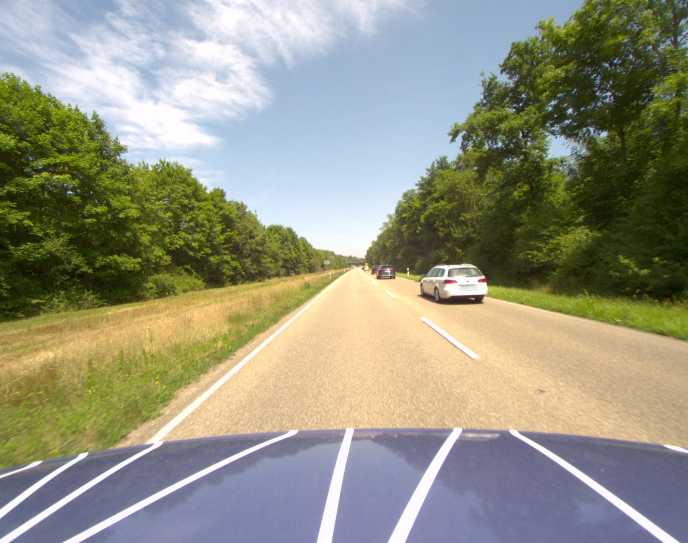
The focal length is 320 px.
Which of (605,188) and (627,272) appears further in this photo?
(605,188)

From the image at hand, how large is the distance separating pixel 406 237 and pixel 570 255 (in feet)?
147

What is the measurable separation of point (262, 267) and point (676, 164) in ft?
159

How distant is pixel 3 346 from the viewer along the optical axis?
8562 millimetres

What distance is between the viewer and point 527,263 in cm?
1882

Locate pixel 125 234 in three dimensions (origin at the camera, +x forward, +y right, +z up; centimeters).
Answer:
(2211, -1489, 251)

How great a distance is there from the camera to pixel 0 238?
55.7ft

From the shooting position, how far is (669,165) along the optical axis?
10450 millimetres

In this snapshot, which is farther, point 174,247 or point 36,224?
point 174,247

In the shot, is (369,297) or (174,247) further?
(174,247)

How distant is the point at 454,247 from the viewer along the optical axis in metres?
31.5

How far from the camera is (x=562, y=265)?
15.3m

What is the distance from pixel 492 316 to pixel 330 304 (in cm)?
682

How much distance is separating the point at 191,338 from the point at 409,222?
1996 inches

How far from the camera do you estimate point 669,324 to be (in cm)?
627

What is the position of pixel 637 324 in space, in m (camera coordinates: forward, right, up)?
(6.75, 6.36, -1.15)

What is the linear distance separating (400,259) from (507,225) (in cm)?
4657

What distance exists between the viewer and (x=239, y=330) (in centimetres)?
874

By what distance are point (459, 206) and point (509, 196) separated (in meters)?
10.8

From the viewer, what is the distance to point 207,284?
3797cm

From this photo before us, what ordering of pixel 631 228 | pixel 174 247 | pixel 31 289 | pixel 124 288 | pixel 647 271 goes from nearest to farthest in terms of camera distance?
pixel 647 271, pixel 631 228, pixel 31 289, pixel 124 288, pixel 174 247

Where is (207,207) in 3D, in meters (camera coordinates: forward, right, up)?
(36.15, -15.34, 7.22)

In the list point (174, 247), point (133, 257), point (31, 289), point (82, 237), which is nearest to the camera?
point (31, 289)
